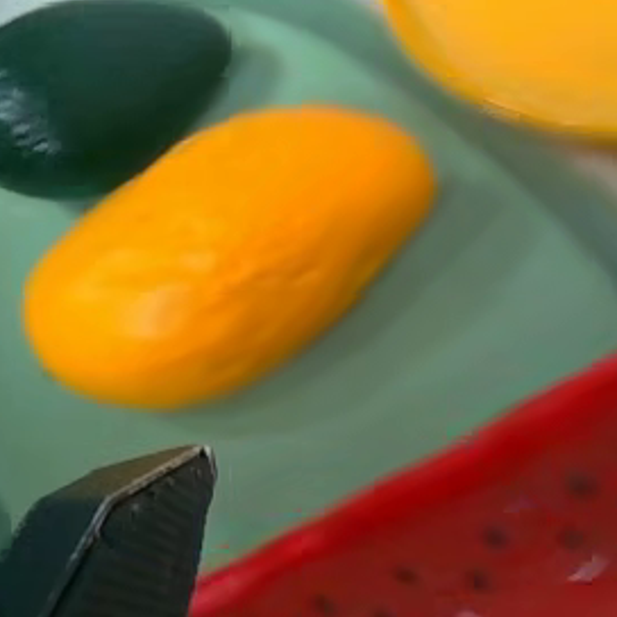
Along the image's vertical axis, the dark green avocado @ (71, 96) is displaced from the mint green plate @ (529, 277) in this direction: up.
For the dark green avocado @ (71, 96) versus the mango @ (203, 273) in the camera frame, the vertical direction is up.
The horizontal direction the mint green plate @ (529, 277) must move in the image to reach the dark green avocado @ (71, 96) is left.
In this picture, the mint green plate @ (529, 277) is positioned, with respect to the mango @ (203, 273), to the right.
